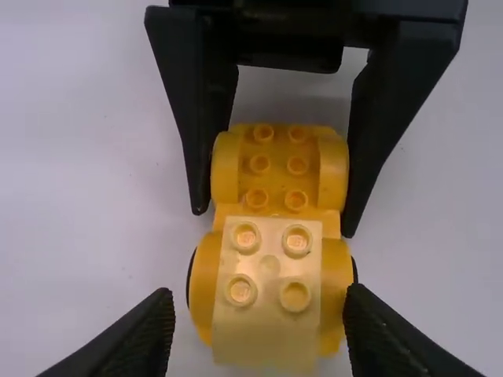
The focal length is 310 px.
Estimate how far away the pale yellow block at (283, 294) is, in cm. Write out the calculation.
Actual span: about 3.1 cm
Edge pixels: (216, 291), (320, 296)
Apparent span = sqrt((320 - 216)^2 + (296 - 291)^2) = 104 px
Distance = focal length * actual span / apparent span = 310 * 3.1 / 104 = 9.2 cm
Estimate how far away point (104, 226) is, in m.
0.149
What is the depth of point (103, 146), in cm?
17.0
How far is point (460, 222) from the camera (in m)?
0.139
